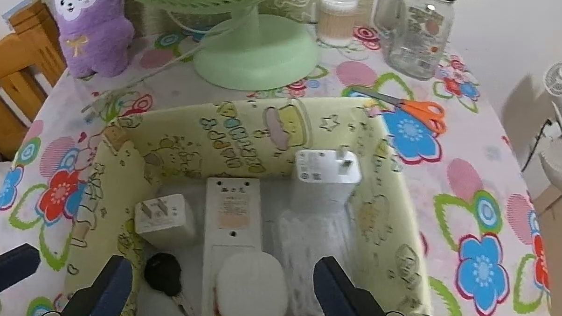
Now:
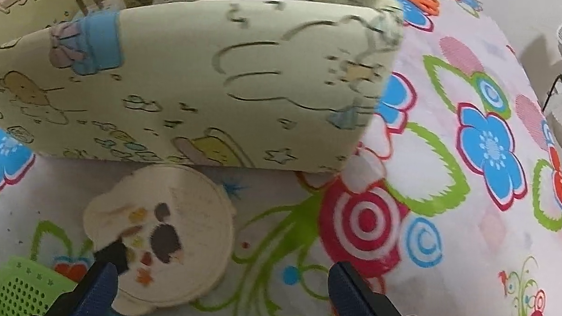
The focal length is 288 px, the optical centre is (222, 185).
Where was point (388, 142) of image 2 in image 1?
hidden
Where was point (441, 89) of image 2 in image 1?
[447, 230]
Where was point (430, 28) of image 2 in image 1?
[439, 156]
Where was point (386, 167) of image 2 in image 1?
out of view
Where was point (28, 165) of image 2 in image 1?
out of view
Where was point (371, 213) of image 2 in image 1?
out of view
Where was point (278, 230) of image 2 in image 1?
out of view
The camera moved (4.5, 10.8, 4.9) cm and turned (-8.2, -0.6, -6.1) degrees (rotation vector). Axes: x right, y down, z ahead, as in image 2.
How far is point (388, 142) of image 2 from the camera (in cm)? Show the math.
In image 1: hidden, so can't triangulate
Estimated depth ≈ 14.9 cm
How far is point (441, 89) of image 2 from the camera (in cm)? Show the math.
In image 1: (447, 230)
Lens distortion: too large to triangulate
Estimated depth ≈ 16.0 cm
